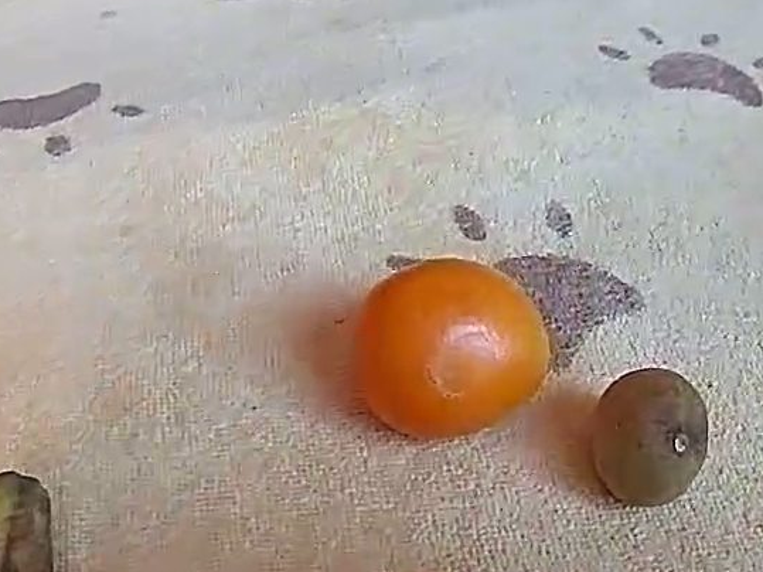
1. For the slowest grab of the kiwi, should the gripper parked at the left or right edge of the picture be used? Return JSON.
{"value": "left"}
2. After a horizontal flip of this frame, like a selfie preview, where would the kiwi appear: right or left? Return JSON.
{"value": "left"}
